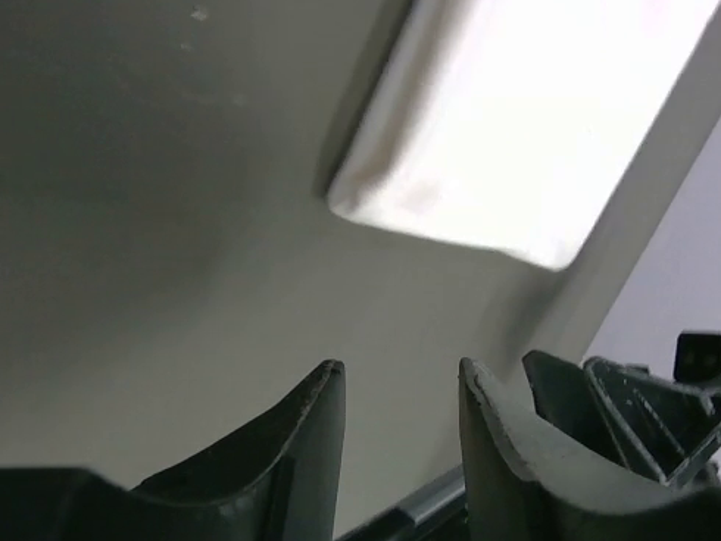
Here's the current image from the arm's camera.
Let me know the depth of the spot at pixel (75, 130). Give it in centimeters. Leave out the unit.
11.1
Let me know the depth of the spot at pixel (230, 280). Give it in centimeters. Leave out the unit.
16.1
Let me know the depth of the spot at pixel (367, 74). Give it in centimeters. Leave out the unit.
16.3
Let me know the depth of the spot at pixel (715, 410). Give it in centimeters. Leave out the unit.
33.5
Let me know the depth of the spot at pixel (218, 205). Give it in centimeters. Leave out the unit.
14.6
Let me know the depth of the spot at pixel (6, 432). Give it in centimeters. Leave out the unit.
13.0
